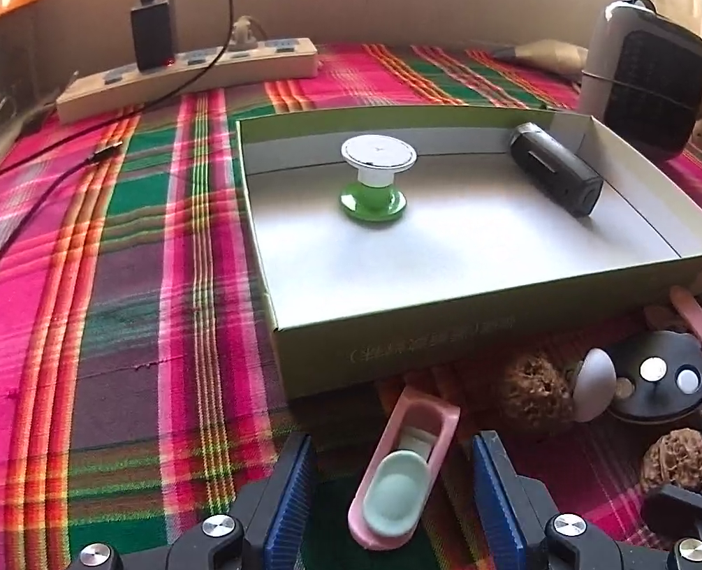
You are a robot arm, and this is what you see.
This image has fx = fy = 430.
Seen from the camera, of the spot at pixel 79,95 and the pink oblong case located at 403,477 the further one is the spot at pixel 79,95.
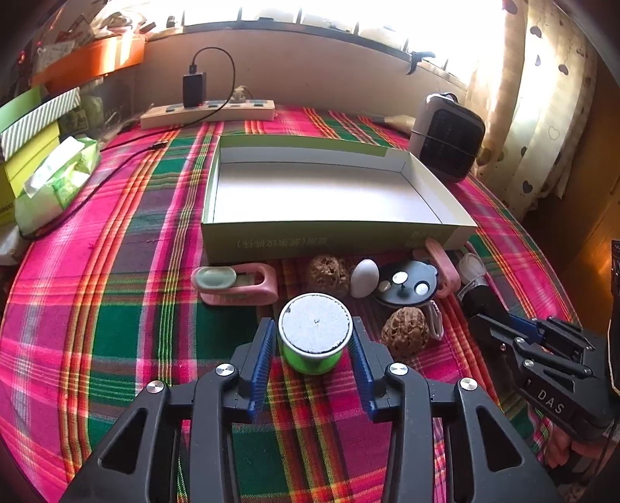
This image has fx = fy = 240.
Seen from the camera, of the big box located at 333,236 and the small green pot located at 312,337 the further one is the big box.
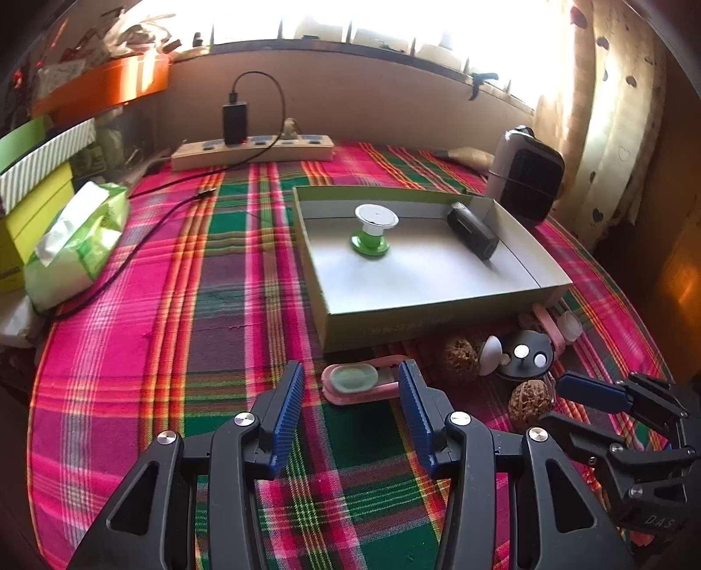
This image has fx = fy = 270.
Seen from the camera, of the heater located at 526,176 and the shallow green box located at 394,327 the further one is the heater.
